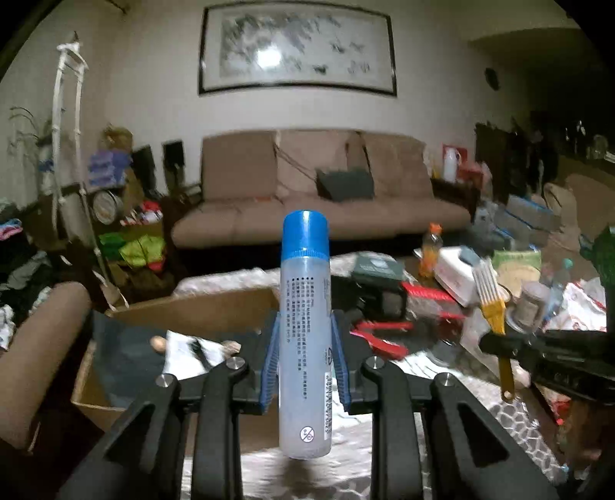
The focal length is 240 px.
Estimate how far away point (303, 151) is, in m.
1.511
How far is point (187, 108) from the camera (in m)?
1.465
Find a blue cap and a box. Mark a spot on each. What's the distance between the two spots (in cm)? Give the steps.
Blue cap: at (305, 235), depth ≈ 11.2 cm
Box: at (200, 308), depth ≈ 33.8 cm
Offset in the image plane ≈ 18.8 cm
Depth offset = 33.8 - 11.2 = 22.6 cm
Distance = √(offset in the image plane² + depth offset²) = √(18.8² + 22.6²) = 29.4 cm
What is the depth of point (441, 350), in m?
0.357
